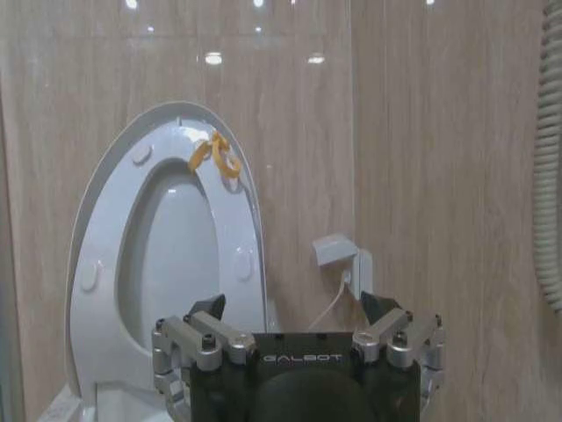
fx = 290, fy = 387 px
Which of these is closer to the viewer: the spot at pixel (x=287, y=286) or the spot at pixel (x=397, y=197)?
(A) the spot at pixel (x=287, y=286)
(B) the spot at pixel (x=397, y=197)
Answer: (B)
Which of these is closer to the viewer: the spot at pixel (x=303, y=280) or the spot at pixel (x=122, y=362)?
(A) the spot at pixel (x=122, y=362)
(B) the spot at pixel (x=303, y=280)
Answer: (A)
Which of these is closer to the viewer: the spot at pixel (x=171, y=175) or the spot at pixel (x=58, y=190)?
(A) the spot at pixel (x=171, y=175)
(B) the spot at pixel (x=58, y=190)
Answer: (A)
